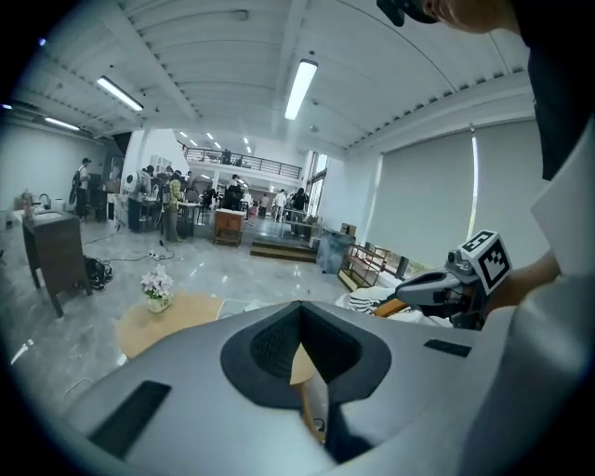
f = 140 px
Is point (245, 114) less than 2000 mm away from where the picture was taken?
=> nope
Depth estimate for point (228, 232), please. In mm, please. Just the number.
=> 3150
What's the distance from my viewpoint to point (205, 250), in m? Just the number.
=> 2.478
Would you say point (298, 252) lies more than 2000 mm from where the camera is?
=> yep
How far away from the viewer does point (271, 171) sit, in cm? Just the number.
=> 479.6
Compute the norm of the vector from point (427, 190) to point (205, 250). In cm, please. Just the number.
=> 389.5
